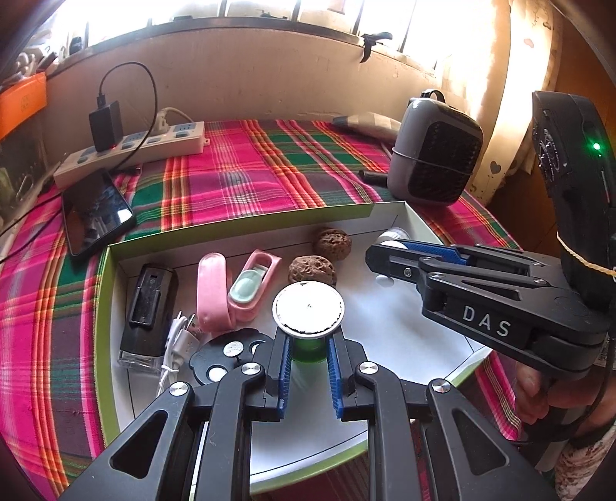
If each were laid down on its own shelf, which would need the longer shelf, the round white cap at (308, 308) or the grey heater? The grey heater
If I'm facing the camera, should I look to my left or right of the grey heater to find the black disc? Right
Suppose a depth-based mist overlay is applied to the picture. Which of the round white cap at (308, 308) or the grey heater would be hidden more by the mist? The grey heater
If I put my fingers on the left side of the grey heater, from the camera's view, are they between the grey heater and the round white cap at (308, 308)? Yes
Standing equally far from each, which of the round white cap at (308, 308) or the grey heater would call for the shorter focal length to fill the shot? The grey heater
By the rule that equal-sized things look smaller with distance, which of two equal-sized objects at these positions would seem smallest, the black disc or the grey heater? The grey heater
